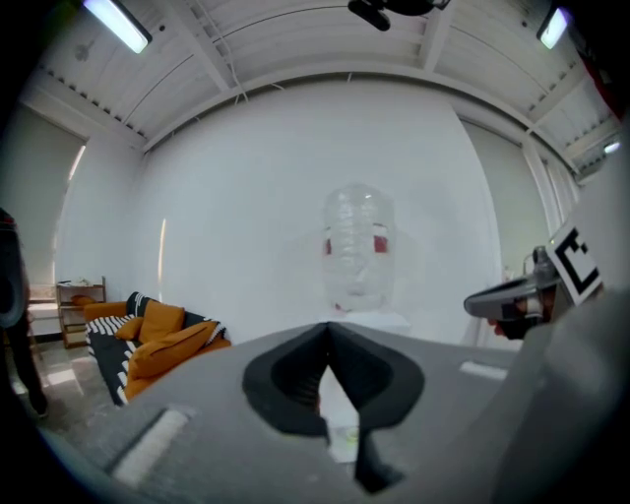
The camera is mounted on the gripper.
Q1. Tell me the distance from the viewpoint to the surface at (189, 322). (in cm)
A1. 85.5

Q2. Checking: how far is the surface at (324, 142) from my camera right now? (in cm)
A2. 95.6

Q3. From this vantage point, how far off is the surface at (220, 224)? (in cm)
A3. 99.0

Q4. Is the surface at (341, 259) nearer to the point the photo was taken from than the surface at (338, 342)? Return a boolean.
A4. false

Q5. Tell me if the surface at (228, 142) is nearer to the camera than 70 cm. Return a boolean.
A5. false

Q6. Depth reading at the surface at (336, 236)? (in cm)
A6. 54.5

